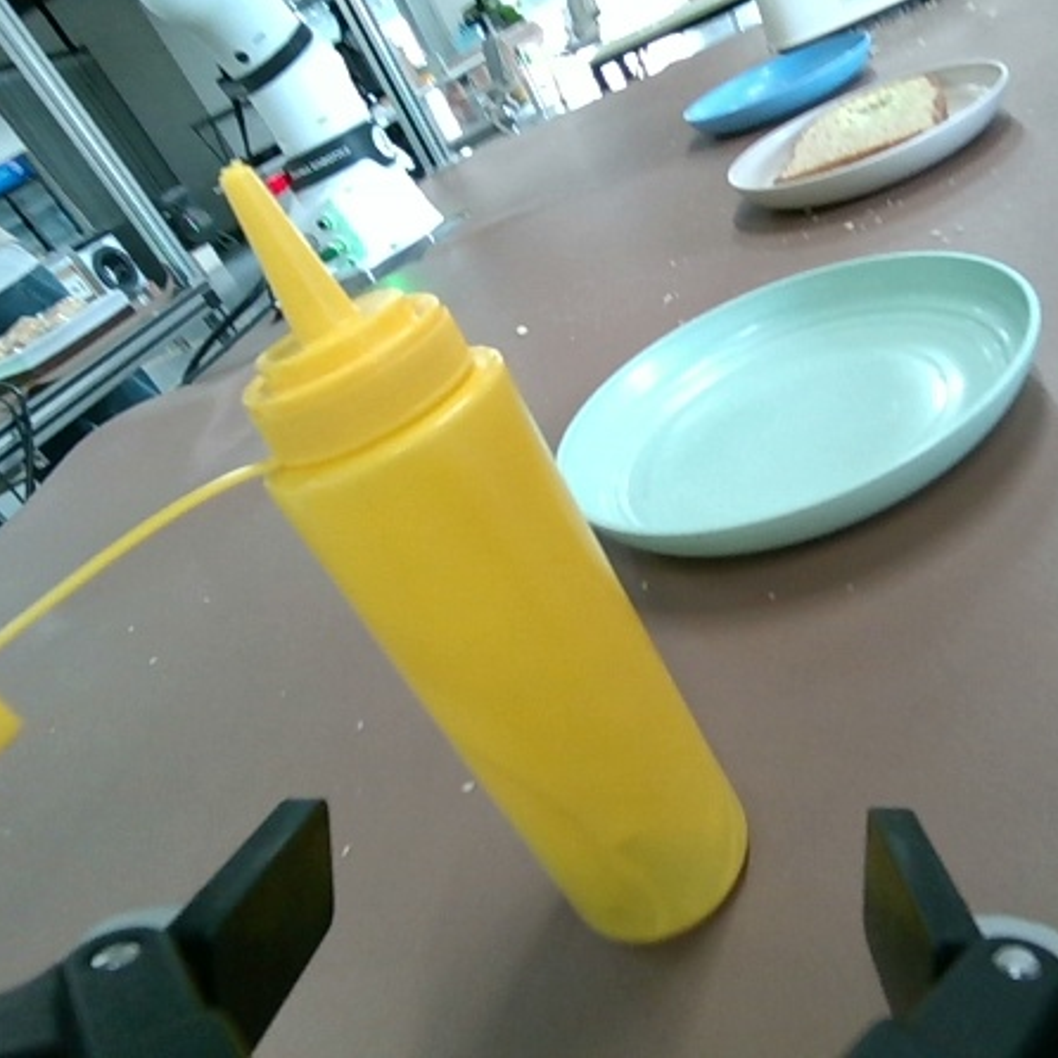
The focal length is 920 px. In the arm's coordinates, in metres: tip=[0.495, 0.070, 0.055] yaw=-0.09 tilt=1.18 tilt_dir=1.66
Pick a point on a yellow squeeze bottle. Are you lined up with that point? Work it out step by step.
Yellow squeeze bottle: pixel (508, 634)
Spot straight below the gripper: (735, 1001)
Offset right in the picture ≈ -0.005 m
Offset up in the picture ≈ 0.019 m
Picture right, in the arm's axes = (cos(yaw), sin(yaw)) = (cos(-0.09), sin(-0.09)) = (0.996, -0.090)
Picture up, in the arm's axes = (-sin(yaw), cos(yaw)) = (0.090, 0.996)
Move = offset right × picture right + offset up × picture up = -0.005 × (0.996, -0.090) + 0.019 × (0.090, 0.996) = (-0.003, 0.019) m
New position = tip + move = (0.495, 0.070) + (-0.003, 0.019) = (0.492, 0.089) m
Length of the move = √((-0.003)² + 0.019²) = 0.019 m
Lined up (within 0.02 m)? 0.019 < 0.02, so yes
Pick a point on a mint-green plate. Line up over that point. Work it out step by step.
Mint-green plate: pixel (817, 406)
Spot straight below the gripper: (735, 1001)
Offset right in the picture ≈ 0.057 m
Offset up in the picture ≈ 0.233 m
Picture right, in the arm's axes = (cos(yaw), sin(yaw)) = (cos(-0.09), sin(-0.09)) = (0.996, -0.090)
Picture up, in the arm's axes = (-sin(yaw), cos(yaw)) = (0.090, 0.996)
Move = offset right × picture right + offset up × picture up = 0.057 × (0.996, -0.090) + 0.233 × (0.090, 0.996) = (0.078, 0.227) m
New position = tip + move = (0.495, 0.070) + (0.078, 0.227) = (0.573, 0.297) m
Length of the move = √(0.078² + 0.227²) = 0.240 m
Lined up before the move (within 0.02 m)? 0.240 ≥ 0.02, so no
